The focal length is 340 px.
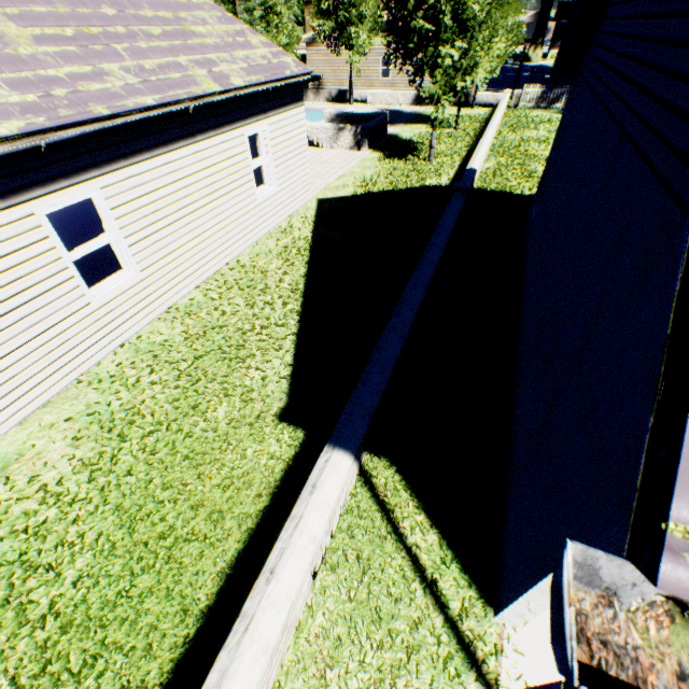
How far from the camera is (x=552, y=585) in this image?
852 mm

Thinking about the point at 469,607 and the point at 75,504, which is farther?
the point at 75,504

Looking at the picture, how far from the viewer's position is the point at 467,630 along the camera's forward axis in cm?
331

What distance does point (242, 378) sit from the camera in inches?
228

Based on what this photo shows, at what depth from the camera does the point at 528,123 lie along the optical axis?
1991cm

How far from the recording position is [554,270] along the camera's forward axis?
4.59 metres

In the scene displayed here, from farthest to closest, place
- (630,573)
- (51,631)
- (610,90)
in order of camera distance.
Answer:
(610,90)
(51,631)
(630,573)

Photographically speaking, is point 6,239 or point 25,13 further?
point 25,13

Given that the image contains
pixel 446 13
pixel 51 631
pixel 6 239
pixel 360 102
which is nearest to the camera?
pixel 51 631

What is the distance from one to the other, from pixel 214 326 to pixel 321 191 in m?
7.98

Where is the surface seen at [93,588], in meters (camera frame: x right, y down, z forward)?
(-2.61, 2.53, 3.57)

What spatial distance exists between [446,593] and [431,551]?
400 millimetres

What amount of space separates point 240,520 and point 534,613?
3065 mm

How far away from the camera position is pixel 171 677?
3.08 meters

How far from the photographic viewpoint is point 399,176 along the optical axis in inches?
531

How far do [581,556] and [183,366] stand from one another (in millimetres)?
6239

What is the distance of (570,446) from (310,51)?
39.9 metres

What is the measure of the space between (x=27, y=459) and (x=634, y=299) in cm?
703

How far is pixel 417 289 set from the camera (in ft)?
20.2

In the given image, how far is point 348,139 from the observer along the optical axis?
1631cm

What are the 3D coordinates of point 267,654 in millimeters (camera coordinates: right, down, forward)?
(-590, 2371, 2639)

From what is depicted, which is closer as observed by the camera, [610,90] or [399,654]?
[399,654]

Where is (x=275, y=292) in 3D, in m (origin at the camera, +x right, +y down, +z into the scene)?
(-1.55, -1.16, 7.67)
